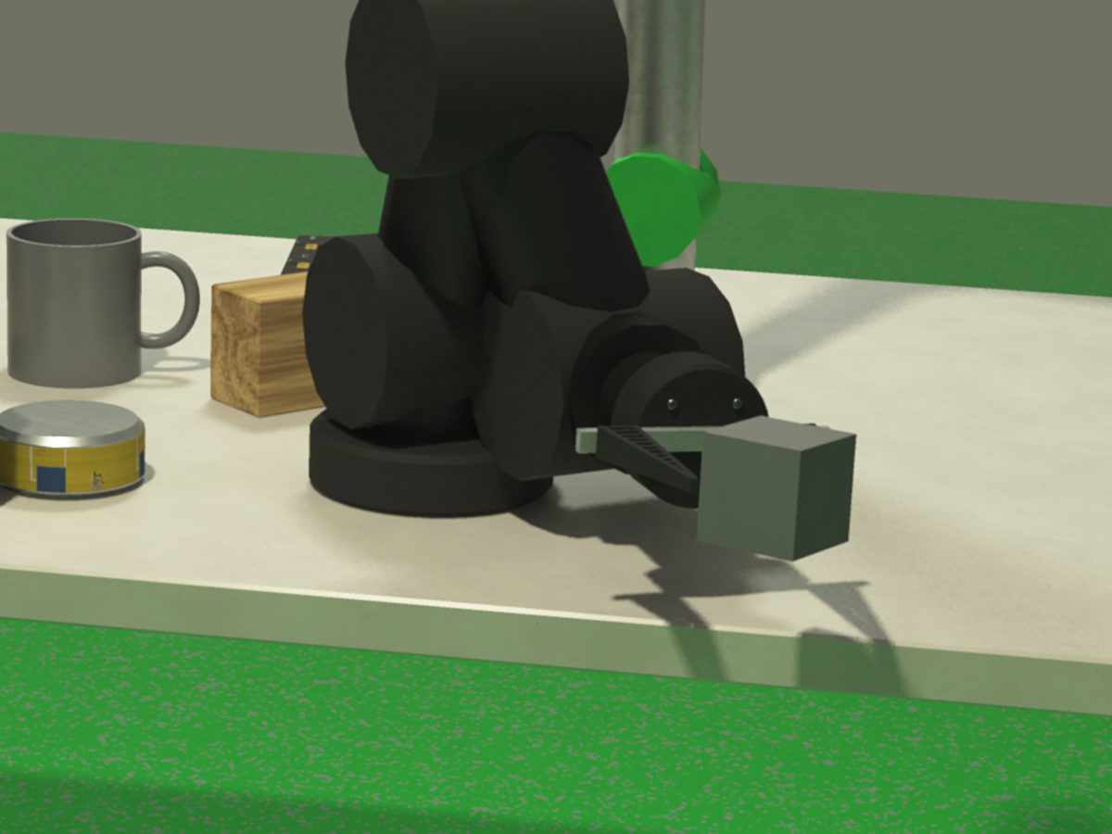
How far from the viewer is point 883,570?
5.139ft

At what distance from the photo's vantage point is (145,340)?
1.878 metres

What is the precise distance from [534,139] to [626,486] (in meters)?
0.237

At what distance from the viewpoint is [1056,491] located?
1719mm

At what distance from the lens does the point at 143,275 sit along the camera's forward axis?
215.1 centimetres

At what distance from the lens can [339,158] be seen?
6.225 meters

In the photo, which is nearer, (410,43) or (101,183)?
(410,43)

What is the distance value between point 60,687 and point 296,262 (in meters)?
1.386

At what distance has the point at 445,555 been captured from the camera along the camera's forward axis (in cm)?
156.0

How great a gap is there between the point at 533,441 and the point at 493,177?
0.463ft

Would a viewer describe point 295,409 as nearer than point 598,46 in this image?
No

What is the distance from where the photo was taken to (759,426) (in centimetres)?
138.5

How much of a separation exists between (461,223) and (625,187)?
22.7 cm

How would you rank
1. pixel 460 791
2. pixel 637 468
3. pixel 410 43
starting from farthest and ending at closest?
pixel 460 791
pixel 410 43
pixel 637 468

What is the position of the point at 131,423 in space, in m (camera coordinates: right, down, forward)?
(-0.234, 0.003, 1.650)

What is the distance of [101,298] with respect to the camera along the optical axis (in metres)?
1.838

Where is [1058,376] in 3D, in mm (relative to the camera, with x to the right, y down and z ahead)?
(332, -27, 1977)

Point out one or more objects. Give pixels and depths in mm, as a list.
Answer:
- block (776,487): 1349 mm
- mug (83,302): 1834 mm
